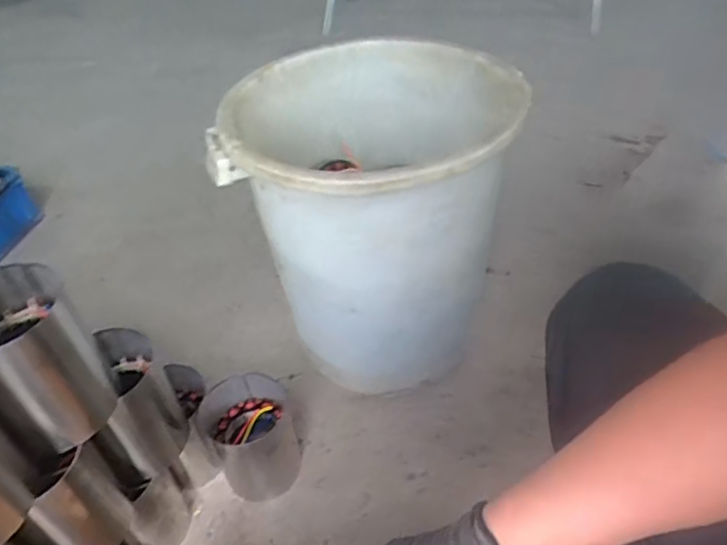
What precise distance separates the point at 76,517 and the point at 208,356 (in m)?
0.55

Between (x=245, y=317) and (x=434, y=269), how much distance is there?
513mm

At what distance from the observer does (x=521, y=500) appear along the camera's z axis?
394mm

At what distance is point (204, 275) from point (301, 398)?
0.49m

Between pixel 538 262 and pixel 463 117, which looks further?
pixel 538 262

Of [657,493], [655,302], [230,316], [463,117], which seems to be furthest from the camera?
[230,316]

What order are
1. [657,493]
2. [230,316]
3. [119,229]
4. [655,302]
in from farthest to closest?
[119,229], [230,316], [655,302], [657,493]

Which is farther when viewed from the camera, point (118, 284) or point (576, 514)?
point (118, 284)

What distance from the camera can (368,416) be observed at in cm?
97.8

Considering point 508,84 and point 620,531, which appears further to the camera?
point 508,84

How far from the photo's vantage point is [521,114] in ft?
2.79

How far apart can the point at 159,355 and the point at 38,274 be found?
22.80 inches

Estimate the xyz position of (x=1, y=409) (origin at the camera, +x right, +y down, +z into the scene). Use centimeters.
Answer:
(-34.7, 13.1, 55.6)

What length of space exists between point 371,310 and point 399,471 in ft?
0.94

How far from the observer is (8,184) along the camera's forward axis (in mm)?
1391

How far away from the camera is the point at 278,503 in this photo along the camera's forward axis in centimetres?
86.5

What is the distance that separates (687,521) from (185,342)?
39.37 inches

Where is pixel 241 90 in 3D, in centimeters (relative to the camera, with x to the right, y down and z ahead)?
(-16.9, -25.3, 80.6)

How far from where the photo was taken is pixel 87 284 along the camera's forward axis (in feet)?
4.26

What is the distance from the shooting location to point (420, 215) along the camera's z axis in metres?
0.69

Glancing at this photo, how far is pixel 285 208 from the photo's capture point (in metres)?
0.72

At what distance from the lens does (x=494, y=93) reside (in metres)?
0.85

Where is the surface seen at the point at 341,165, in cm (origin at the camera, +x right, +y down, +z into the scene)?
(-3.8, -18.8, 101.1)
